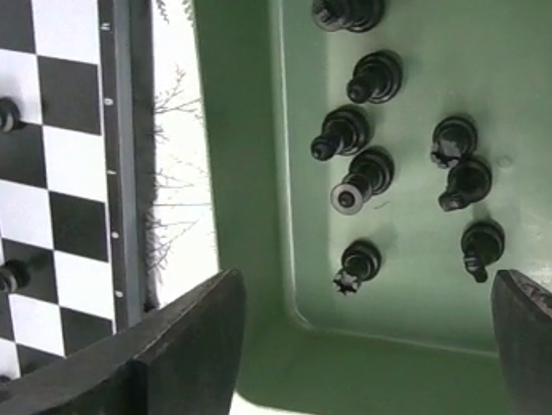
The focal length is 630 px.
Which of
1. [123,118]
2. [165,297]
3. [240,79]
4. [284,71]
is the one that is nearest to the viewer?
[240,79]

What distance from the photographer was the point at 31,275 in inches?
13.30

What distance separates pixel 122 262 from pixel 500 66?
19.5cm

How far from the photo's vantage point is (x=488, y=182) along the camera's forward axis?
237 millimetres

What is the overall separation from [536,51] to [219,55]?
11.5cm

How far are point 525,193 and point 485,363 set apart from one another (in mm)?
78

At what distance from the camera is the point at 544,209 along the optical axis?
235 mm

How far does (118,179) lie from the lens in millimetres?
294

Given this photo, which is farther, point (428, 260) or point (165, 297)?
point (165, 297)

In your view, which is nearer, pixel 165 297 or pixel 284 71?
pixel 284 71

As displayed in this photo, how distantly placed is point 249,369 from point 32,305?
0.143 metres

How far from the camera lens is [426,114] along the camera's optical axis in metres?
0.242

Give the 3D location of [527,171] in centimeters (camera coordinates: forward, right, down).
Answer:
(23.3, 9.8, -1.4)

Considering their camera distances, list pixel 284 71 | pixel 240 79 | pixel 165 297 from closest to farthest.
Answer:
1. pixel 240 79
2. pixel 284 71
3. pixel 165 297

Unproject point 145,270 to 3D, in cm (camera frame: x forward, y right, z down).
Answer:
(32.1, -6.3, 3.1)

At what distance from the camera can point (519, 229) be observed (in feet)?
0.795

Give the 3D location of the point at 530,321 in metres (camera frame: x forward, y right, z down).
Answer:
(0.111, 0.047, 0.021)

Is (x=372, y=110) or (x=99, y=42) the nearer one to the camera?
(x=372, y=110)

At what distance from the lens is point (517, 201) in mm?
239

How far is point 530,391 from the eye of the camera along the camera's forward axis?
0.366ft

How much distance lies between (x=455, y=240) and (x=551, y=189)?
0.147ft

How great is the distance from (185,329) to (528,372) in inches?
2.51

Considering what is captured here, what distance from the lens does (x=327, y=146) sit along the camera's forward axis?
0.764ft
